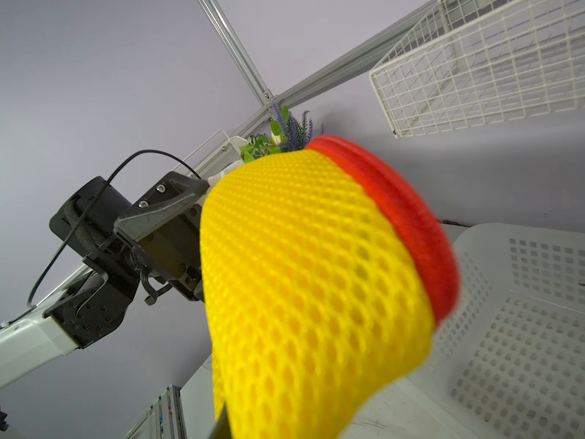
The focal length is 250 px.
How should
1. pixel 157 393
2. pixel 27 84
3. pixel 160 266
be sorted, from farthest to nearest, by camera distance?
1. pixel 157 393
2. pixel 27 84
3. pixel 160 266

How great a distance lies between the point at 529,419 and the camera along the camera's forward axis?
32.3cm

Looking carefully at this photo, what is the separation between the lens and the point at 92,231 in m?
0.241

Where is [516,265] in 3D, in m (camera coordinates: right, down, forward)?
(0.329, 0.064, 0.407)

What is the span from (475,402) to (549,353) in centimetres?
10.8

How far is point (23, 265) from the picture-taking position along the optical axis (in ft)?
1.603

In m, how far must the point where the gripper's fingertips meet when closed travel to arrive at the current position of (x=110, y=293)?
0.245

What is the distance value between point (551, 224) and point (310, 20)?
1.714 feet

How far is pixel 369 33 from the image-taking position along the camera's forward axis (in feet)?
1.356

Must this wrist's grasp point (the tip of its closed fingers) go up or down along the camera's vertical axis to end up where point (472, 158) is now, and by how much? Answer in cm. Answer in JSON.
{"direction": "up", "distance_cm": 14.4}

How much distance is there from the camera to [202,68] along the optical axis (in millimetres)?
624

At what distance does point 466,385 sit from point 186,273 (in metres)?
0.404

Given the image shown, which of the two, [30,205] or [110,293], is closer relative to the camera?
[110,293]

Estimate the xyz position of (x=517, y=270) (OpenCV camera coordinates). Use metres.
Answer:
(0.332, 0.071, 0.410)

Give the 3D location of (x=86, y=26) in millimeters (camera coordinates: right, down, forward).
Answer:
(-459, -402, 489)

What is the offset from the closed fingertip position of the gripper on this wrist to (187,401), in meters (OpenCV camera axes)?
(-0.271, 0.403, 0.540)

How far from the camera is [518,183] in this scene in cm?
42.7

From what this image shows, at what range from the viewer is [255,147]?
48.2 cm

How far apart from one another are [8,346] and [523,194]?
71.6cm

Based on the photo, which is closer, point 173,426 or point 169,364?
point 173,426

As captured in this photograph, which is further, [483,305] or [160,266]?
[483,305]

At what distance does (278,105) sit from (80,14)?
48.5 cm

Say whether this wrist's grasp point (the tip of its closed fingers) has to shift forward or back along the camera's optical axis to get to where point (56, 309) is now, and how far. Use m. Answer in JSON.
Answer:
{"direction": "forward", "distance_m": 0.142}

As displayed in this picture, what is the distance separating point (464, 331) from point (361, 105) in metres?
0.407

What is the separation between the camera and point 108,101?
528mm

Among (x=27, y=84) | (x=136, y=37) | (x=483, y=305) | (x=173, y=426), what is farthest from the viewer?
(x=173, y=426)

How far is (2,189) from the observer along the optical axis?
45.4cm
